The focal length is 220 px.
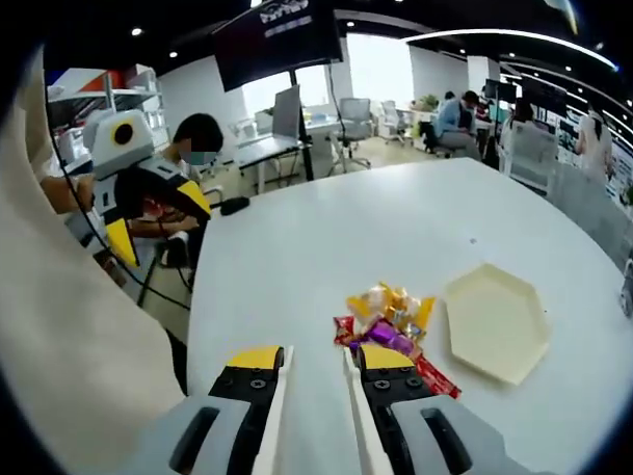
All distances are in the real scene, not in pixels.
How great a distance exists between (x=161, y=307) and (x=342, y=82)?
15.649ft

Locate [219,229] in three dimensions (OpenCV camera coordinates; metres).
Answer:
(-0.271, -0.024, 0.573)

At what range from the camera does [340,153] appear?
2.177 metres

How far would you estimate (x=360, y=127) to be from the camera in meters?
2.367

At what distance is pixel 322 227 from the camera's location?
510 mm

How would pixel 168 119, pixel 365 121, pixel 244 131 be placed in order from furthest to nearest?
pixel 168 119, pixel 365 121, pixel 244 131

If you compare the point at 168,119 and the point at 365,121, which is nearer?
the point at 365,121

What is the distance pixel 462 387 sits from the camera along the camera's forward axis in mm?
183

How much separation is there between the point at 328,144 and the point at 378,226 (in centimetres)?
227.0

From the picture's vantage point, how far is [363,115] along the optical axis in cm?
248.8

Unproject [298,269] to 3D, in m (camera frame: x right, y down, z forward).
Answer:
(-0.033, 0.060, 0.406)

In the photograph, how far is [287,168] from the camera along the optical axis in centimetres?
314.1

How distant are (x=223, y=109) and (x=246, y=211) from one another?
13.047ft

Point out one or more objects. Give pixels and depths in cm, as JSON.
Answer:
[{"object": "white bench", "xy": [399, 237], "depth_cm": 44.2}, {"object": "red candy bar", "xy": [432, 378], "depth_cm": 19.7}, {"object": "cream hexagonal tray", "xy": [498, 323], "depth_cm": 23.1}]

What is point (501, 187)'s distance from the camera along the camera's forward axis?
587 millimetres

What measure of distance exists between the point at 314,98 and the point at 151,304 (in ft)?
14.037

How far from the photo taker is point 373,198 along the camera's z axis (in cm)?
59.3

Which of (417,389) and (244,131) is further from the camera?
(244,131)
